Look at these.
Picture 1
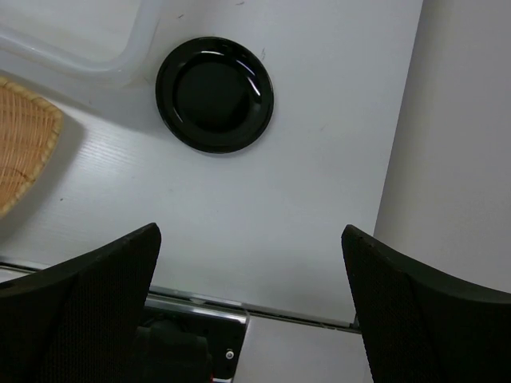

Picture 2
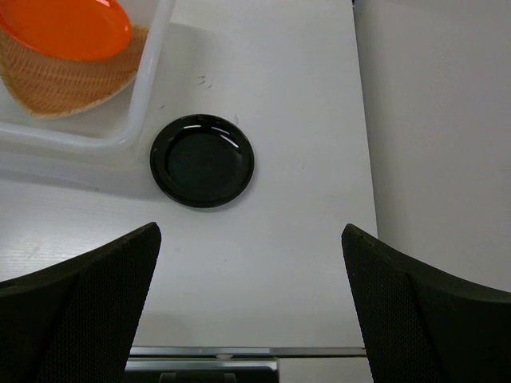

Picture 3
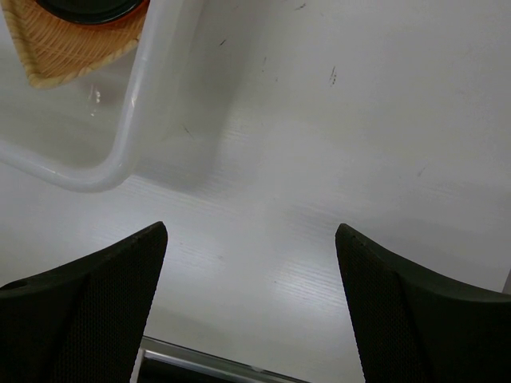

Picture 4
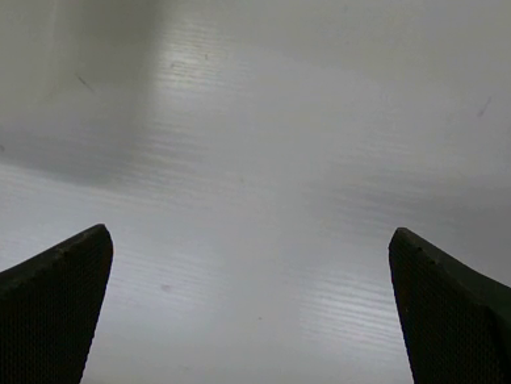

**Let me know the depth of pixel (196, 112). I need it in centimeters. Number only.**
32.2

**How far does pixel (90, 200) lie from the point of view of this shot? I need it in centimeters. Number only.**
34.1

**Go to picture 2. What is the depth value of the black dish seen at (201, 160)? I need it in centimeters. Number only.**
46.1

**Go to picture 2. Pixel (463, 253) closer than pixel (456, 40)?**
Yes.

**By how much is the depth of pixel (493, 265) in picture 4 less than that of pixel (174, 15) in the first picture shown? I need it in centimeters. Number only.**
7.9

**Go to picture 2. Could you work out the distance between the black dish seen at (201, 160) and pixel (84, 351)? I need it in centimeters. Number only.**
38.6

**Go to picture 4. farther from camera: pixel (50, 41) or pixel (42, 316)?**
pixel (50, 41)

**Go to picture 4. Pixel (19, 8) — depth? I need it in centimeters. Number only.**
26.4

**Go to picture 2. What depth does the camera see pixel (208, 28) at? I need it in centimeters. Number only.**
55.5

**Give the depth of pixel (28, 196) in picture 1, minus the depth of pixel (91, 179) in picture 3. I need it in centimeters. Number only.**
13.7

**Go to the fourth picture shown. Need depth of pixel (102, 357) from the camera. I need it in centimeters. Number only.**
36.4

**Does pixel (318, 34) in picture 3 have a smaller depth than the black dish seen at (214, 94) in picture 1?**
Yes.

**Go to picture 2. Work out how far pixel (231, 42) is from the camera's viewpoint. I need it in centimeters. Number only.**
55.4

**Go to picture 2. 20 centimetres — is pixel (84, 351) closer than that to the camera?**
Yes.

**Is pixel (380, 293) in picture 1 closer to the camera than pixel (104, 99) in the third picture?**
Yes.

